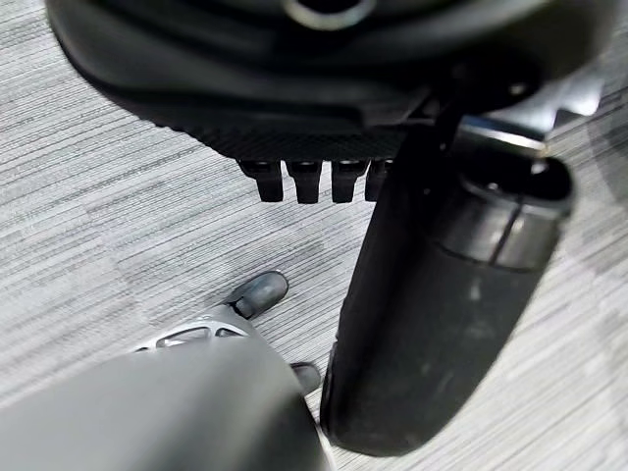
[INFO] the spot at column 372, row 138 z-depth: 71 millimeters.
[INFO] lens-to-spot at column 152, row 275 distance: 532 millimeters.
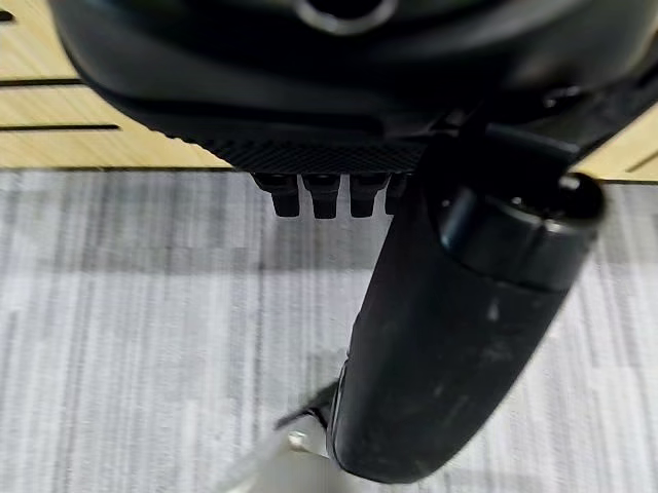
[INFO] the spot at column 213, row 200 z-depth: 627 millimeters.
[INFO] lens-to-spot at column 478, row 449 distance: 553 millimeters.
